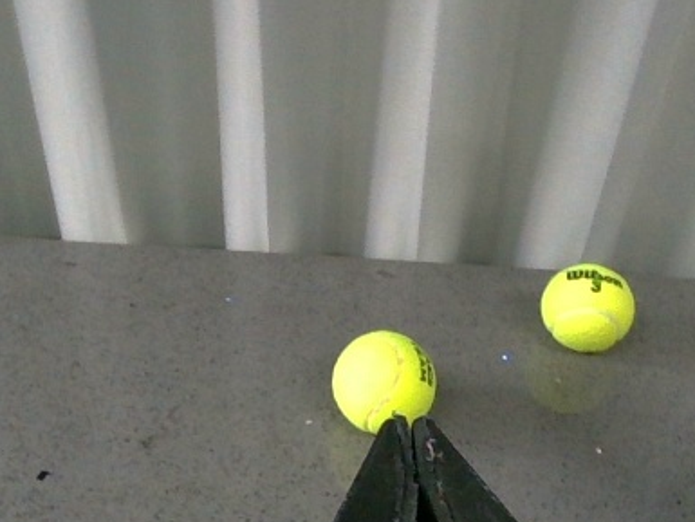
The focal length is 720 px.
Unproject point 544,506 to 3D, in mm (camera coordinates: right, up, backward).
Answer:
(119, -148, -429)

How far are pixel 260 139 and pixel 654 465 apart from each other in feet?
1.263

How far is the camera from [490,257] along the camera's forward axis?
70.6cm

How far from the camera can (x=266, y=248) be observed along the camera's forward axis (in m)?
0.674

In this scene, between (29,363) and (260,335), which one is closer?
(29,363)

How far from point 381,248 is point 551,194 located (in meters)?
0.160

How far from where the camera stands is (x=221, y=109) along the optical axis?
23.82 inches

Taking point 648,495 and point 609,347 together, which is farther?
point 609,347

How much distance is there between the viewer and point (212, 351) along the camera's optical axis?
539mm

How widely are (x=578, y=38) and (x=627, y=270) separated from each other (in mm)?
239

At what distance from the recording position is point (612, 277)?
55.2 cm

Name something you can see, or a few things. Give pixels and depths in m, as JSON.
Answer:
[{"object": "tennis ball", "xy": [385, 380], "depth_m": 0.442}]

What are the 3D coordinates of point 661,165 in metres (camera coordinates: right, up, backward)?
(0.278, 0.084, -0.646)

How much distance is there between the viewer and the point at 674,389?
54.1cm

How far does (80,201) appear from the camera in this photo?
0.653 meters

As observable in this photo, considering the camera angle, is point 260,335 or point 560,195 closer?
point 260,335

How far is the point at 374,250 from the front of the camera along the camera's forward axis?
2.247 ft

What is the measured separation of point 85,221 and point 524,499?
18.05 inches
